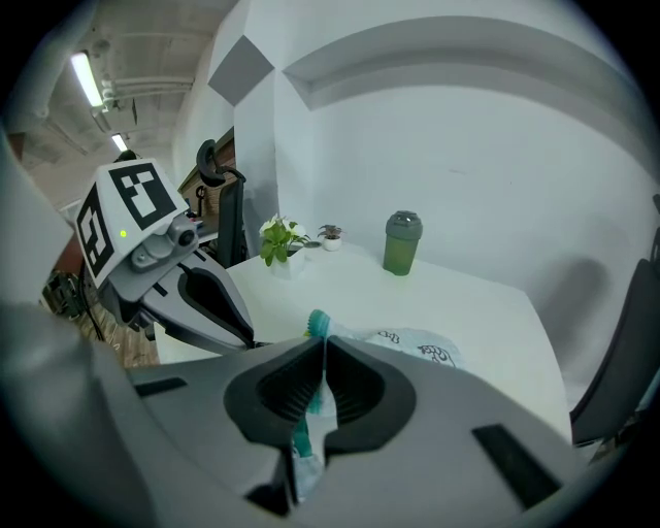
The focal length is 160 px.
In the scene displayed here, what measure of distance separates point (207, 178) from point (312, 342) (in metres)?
0.621

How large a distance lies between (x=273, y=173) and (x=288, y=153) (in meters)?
0.105

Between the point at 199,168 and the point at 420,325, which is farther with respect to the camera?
the point at 199,168

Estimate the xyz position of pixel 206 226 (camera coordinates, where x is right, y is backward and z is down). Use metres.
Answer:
(-1.024, -1.088, -0.288)

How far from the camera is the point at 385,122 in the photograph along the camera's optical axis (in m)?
0.408

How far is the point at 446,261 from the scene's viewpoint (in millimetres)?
470

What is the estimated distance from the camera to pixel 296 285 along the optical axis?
1.126ft

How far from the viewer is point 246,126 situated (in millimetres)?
552

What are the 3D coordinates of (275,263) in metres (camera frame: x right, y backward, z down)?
(-0.121, -0.340, 0.006)

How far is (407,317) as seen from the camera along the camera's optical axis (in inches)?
9.90

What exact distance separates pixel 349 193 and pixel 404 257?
37.9cm

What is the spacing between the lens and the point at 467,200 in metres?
0.364

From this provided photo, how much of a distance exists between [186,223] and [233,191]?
19.04 inches

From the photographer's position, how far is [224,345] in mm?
106

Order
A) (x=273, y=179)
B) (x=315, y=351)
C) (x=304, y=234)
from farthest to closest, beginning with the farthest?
(x=273, y=179) → (x=304, y=234) → (x=315, y=351)

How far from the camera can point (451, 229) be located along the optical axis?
0.426m

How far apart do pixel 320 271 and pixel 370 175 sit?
0.403m

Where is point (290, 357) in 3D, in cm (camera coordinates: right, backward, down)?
(-2.0, -7.2, 5.0)

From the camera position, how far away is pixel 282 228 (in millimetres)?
299

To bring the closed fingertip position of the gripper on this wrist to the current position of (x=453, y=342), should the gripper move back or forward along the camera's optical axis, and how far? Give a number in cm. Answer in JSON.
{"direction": "forward", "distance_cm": 8.3}

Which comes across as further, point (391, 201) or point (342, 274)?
point (391, 201)

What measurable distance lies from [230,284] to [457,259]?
0.617m

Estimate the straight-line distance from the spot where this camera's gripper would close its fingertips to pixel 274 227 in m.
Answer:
0.245

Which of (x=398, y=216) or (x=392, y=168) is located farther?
(x=392, y=168)

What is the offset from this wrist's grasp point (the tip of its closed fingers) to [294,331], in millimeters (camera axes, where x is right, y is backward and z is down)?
(-48, -123, 58)

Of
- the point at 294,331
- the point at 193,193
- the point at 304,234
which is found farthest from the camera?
the point at 193,193

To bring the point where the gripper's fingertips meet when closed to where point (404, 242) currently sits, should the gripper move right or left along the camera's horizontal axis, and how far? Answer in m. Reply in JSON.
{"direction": "right", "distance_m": 0.177}
